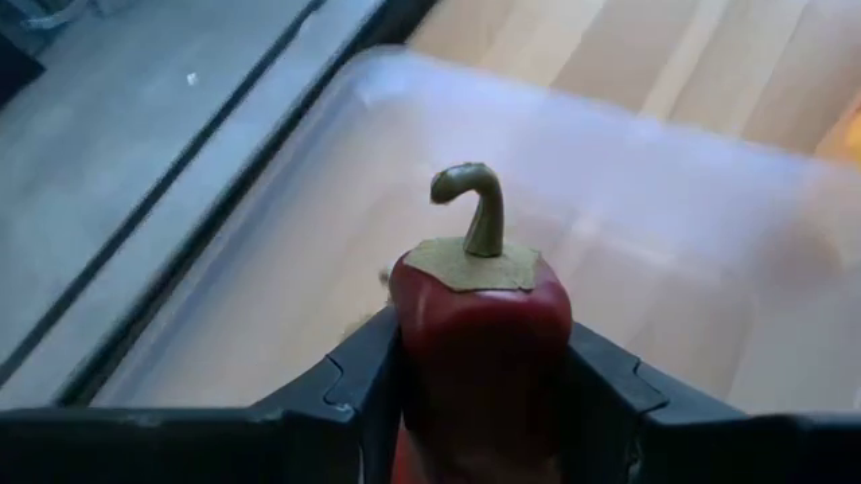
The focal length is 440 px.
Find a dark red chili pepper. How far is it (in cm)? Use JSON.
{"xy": [480, 335], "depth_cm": 7.8}
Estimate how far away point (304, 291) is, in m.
0.21
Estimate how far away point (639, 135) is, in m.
0.21
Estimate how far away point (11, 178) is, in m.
1.59
